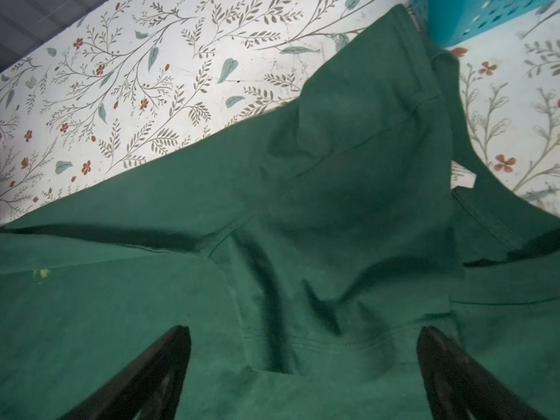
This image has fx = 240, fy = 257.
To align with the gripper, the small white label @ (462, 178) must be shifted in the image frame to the left.
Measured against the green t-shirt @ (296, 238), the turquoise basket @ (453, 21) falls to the right in the image.
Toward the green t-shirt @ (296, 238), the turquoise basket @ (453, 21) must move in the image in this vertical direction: down.
